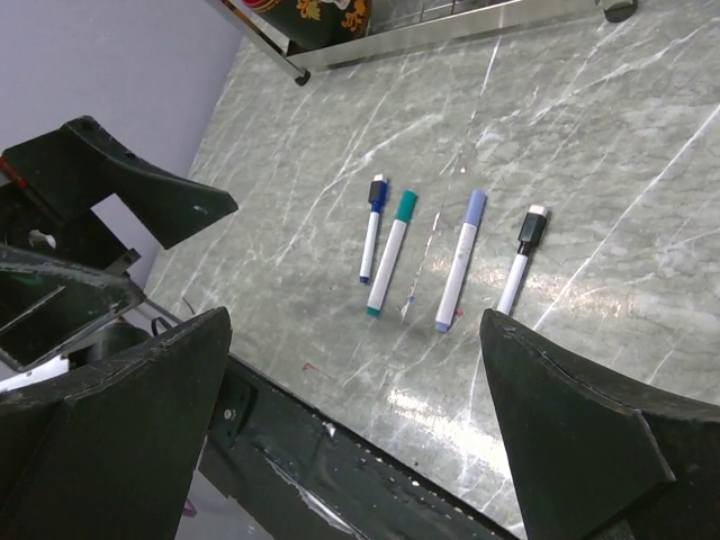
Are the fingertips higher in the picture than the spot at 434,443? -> Yes.
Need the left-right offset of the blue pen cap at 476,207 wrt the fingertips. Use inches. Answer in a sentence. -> The lateral offset of the blue pen cap at 476,207 from the gripper fingertips is 3.7 in to the right.
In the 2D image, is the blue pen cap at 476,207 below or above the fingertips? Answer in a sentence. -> The blue pen cap at 476,207 appears above the fingertips in the 2D image.
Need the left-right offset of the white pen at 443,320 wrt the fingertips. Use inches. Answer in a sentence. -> The lateral offset of the white pen at 443,320 from the gripper fingertips is 2.6 in to the right.
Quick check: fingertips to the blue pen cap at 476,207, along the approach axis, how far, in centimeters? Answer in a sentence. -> Looking down the gripper's axis, the fingertips are behind the blue pen cap at 476,207 by 19.7 cm.
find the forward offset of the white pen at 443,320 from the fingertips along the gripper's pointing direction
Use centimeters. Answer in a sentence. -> Moving straight along its axis, the tool tip reaches the level of the white pen at 443,320 after 11.8 cm.
